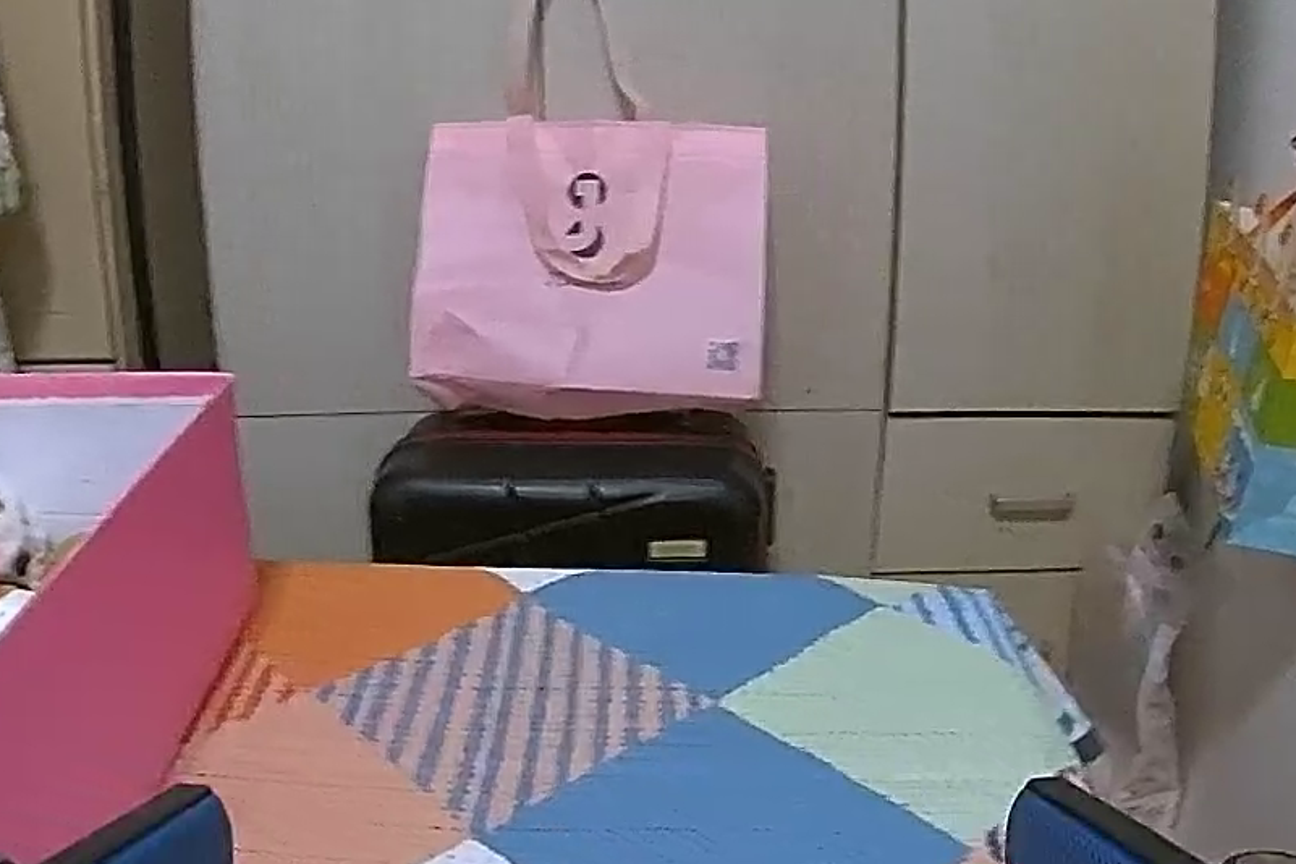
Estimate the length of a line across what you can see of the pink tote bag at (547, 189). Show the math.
Actual size ~ 31.9 cm
Endpoints: (423, 186), (768, 196)
Size in the image = sqrt((768 - 423)**2 + (196 - 186)**2) = 345 px
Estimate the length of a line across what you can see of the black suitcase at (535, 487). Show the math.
Actual size ~ 35.9 cm
Endpoints: (374, 485), (774, 491)
Size in the image = sqrt((774 - 374)**2 + (491 - 485)**2) = 400 px
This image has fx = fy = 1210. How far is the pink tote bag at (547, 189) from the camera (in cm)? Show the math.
Distance from the camera = focal length * actual size / size in the image = 1210 * 31.9 / 345 = 111.9 cm
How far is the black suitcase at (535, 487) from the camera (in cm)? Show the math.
Distance from the camera = focal length * actual size / size in the image = 1210 * 35.9 / 400 = 108.6 cm
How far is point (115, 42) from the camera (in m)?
1.23
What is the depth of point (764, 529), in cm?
110.1
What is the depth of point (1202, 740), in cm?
119.9
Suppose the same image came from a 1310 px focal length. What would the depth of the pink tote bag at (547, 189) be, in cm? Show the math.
Distance from the camera = focal length * actual size / size in the image = 1310 * 31.9 / 345 = 121.1 cm
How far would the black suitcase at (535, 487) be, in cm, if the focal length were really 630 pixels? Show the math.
Distance from the camera = focal length * actual size / size in the image = 630 * 35.9 / 400 = 56.5 cm
